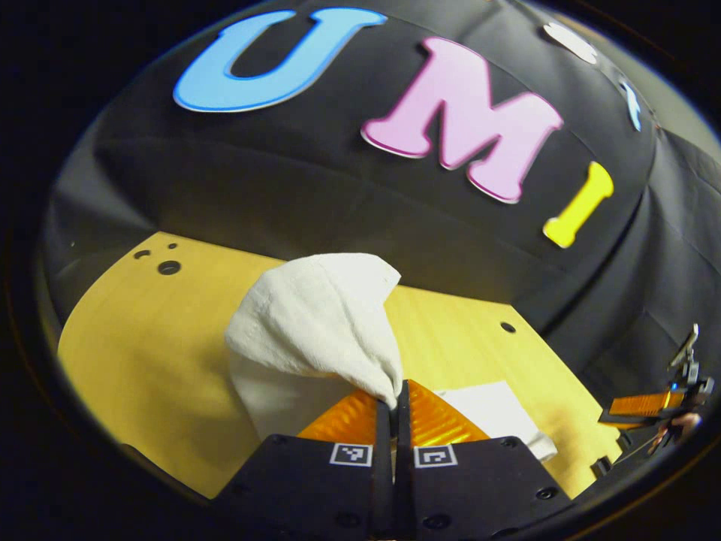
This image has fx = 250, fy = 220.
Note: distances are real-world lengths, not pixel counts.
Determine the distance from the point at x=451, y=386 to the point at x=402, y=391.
31.2 cm

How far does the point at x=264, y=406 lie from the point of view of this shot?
15.5 cm

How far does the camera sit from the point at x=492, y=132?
31.9 cm

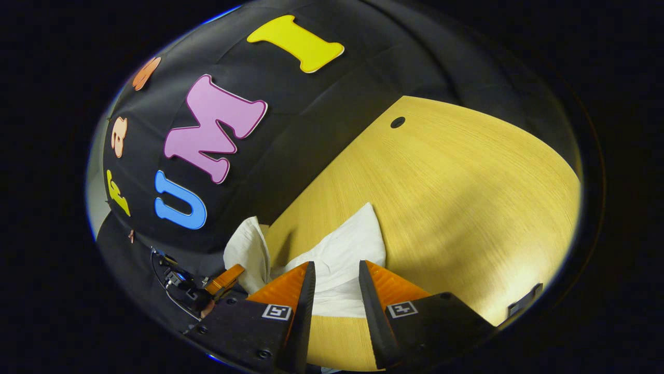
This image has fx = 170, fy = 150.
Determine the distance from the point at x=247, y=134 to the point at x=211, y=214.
44.7 cm

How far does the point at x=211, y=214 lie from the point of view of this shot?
59.5 cm

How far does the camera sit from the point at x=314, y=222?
49.2 cm

